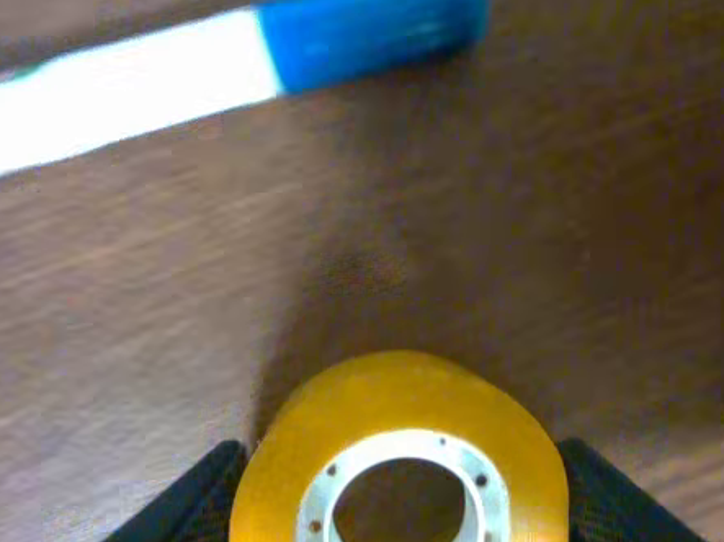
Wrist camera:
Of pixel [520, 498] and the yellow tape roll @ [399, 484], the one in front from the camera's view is pixel [520, 498].
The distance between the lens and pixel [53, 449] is 4.3 inches.
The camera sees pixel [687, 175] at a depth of 4.0 inches.
